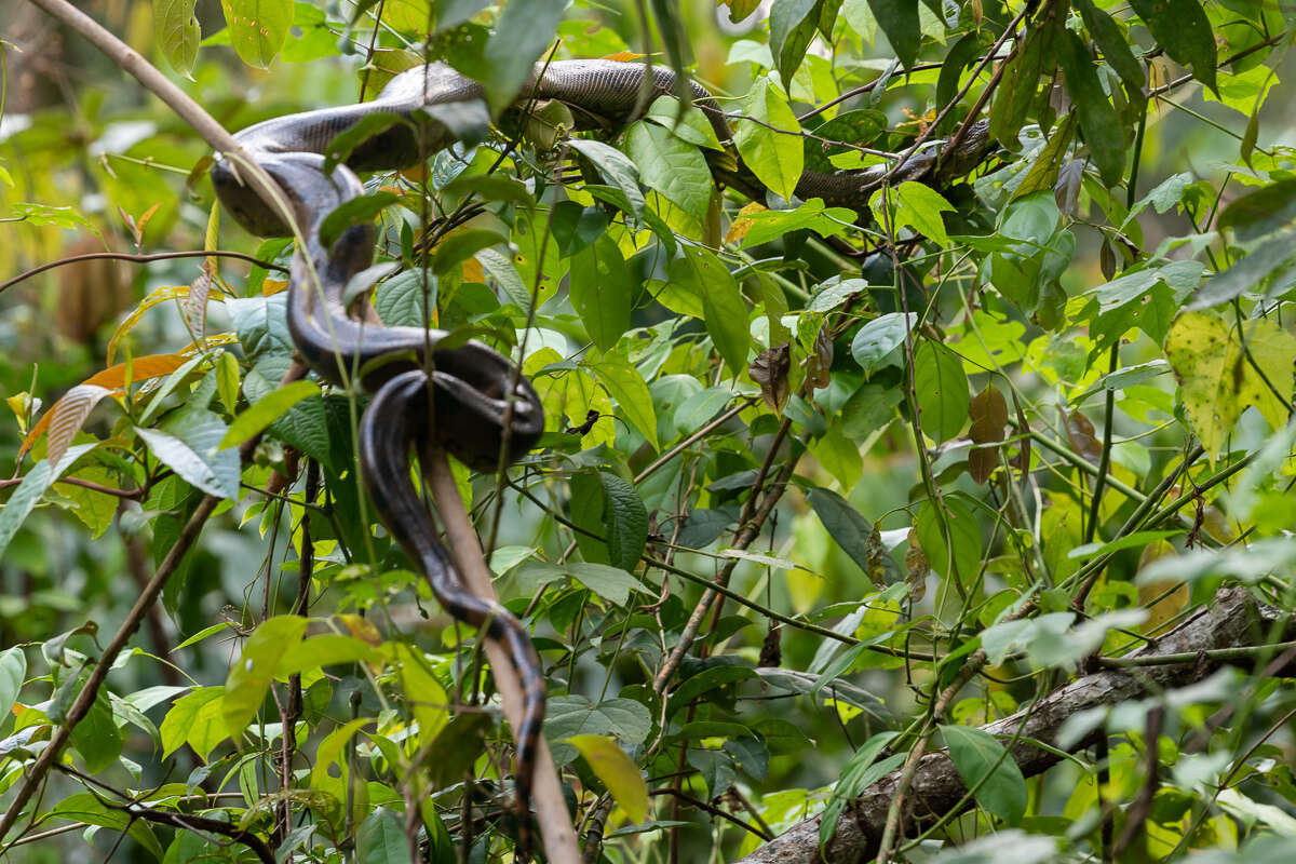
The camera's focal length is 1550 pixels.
**Estimate depth: the orange leaf at (110, 383).**
approx. 1.71 m

**Estimate the physical length of the green leaf at (1093, 109) from the picture.**
approx. 0.18 m

**How far does the camera sit from the green leaf at (1093, 109)?**
approx. 1.76 m

**Can you estimate how long the orange leaf at (110, 383) is?**
approx. 0.21 m

**Based on this photo, what's the distance between the orange leaf at (110, 383) and the green leaf at (1093, 109)?**
approx. 1.14 m

